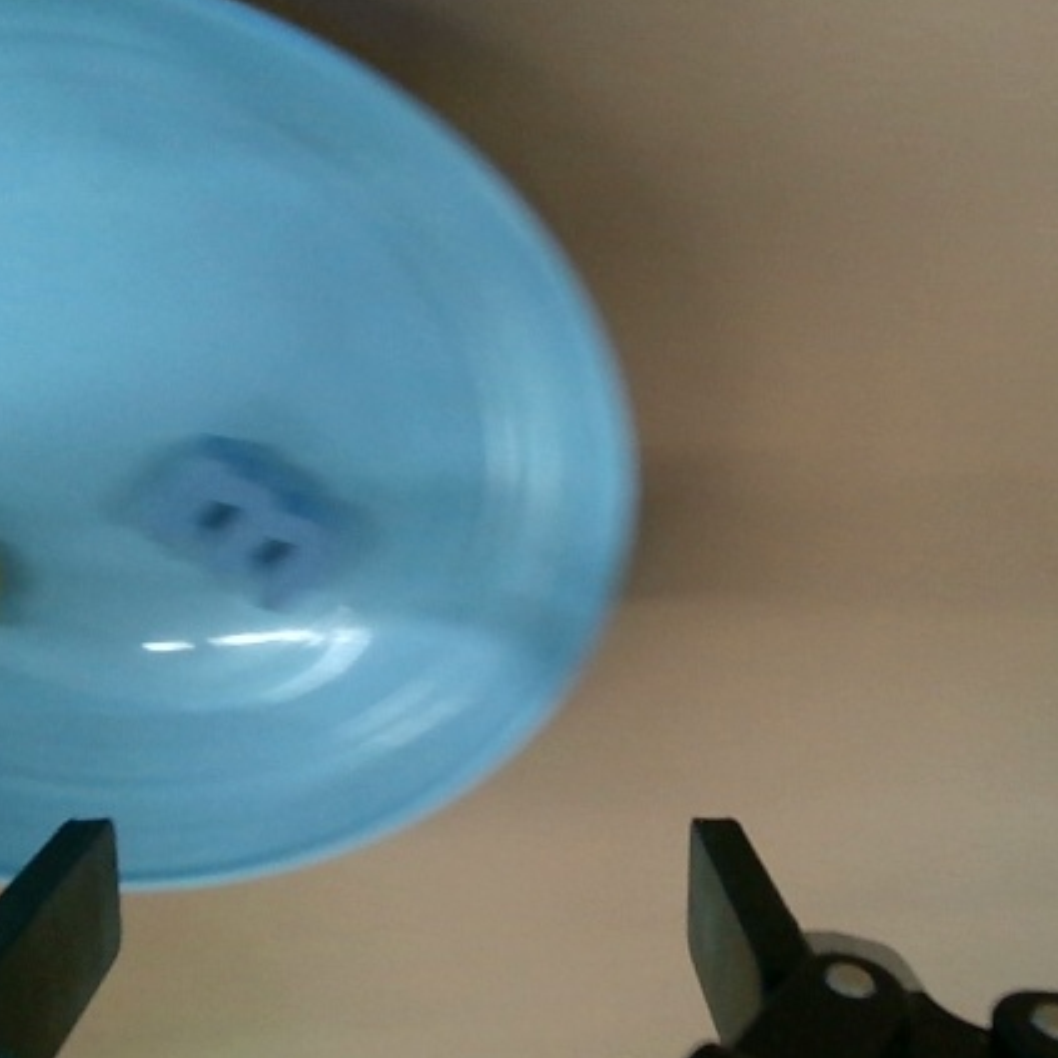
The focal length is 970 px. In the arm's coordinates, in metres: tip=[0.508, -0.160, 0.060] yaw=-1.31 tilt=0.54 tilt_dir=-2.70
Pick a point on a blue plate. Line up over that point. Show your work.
Blue plate: pixel (411, 238)
Spot straight below the gripper: (391, 613)
Error right in the picture ≈ 0.009 m
Error up in the picture ≈ 0.084 m
Picture right, in the arm's axes = (cos(yaw), sin(yaw)) = (cos(-1.31), sin(-1.31)) = (0.258, -0.966)
Picture up, in the arm's axes = (-sin(yaw), cos(yaw)) = (0.966, 0.258)
Move = error right × picture right + error up × picture up = 0.009 × (0.258, -0.966) + 0.084 × (0.966, 0.258) = (0.083, 0.013) m
Target = tip + move = (0.508, -0.160) + (0.083, 0.013) = (0.591, -0.147) m
Length of the move = √(0.083² + 0.013²) = 0.084 m
Lined up before moving (within 0.02 m)? 0.084 ≥ 0.02, so no
